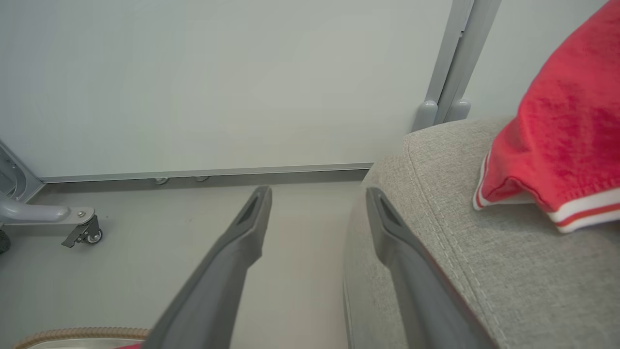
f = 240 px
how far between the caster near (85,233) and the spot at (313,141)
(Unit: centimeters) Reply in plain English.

The caster near (85,233) and the spot at (313,141) sit about 53 cm from each other.

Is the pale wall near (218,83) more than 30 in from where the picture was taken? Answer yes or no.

No.

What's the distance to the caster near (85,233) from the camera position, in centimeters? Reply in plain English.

In camera coordinates, the caster near (85,233) has a depth of 49 cm.

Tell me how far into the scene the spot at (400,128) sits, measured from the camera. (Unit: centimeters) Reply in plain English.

Along the camera's viewing axis, the spot at (400,128) is 52 cm out.

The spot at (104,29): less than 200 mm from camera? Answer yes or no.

No.

